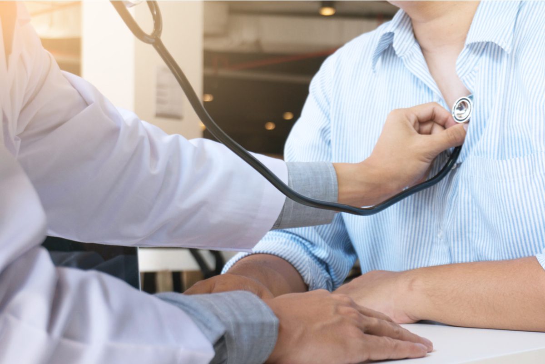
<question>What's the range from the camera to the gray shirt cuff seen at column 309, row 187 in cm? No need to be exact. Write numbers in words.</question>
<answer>one hundred centimetres</answer>
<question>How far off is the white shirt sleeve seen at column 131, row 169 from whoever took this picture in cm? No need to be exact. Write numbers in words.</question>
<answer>ninety-two centimetres</answer>
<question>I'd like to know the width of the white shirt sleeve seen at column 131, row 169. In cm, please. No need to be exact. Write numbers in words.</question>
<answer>fourteen centimetres</answer>
